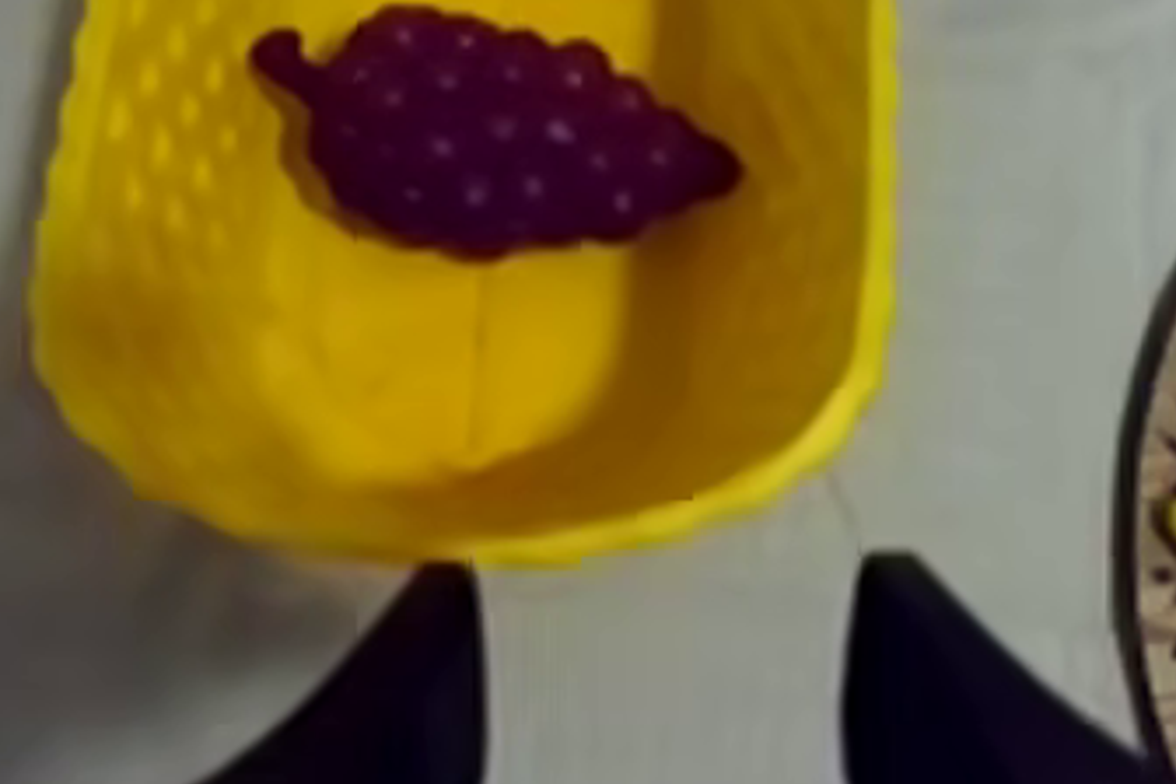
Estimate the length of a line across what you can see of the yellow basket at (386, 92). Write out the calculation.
Physical span ≈ 18.6 cm
Edges: (71, 87), (890, 100)
Span in pixels = sqrt((890 - 71)^2 + (100 - 87)^2) = 819 px
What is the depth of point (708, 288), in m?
0.385
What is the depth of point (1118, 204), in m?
0.419
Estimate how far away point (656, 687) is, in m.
0.374
